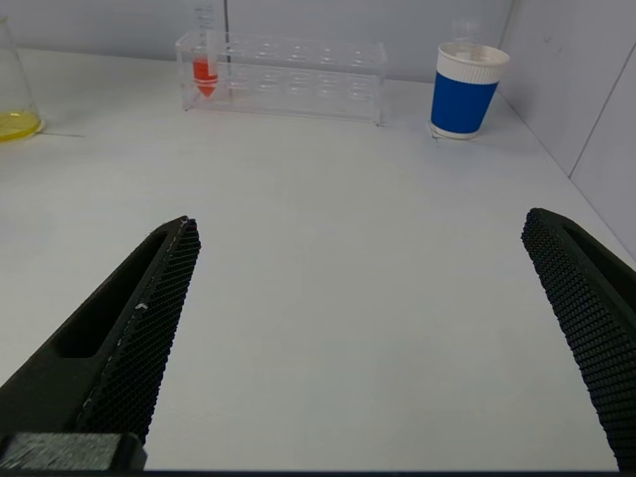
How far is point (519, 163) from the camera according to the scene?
46.7 centimetres

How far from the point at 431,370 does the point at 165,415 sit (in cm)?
14.8

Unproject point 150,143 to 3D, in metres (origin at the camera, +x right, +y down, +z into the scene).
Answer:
(-0.172, -0.098, 0.447)

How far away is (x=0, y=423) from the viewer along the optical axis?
0.067m

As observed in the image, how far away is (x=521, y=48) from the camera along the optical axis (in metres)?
0.582

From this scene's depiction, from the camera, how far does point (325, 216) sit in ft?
1.204

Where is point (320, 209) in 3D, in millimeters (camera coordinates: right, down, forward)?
(3, -25, 374)

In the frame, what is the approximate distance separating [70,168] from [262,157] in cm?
17.6

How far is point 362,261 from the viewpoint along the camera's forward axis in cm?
32.4

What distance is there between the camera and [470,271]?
32.3 centimetres

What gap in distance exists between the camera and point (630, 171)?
0.362 m

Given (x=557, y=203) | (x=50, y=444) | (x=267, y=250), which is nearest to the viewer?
(x=50, y=444)

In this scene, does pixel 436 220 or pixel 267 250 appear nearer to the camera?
pixel 267 250

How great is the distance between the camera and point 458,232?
360 millimetres

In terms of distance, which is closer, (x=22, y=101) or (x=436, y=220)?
(x=436, y=220)

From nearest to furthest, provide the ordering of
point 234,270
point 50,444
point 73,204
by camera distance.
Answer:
point 50,444
point 234,270
point 73,204

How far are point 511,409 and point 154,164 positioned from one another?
0.359m

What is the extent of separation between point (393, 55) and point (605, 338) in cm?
64.5

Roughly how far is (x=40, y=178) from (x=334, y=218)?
0.263 metres

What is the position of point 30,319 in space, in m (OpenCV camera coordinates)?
(-0.174, 0.049, 0.263)

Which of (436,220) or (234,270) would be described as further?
(436,220)

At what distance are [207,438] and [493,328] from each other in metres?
0.187

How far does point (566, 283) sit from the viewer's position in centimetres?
9.9
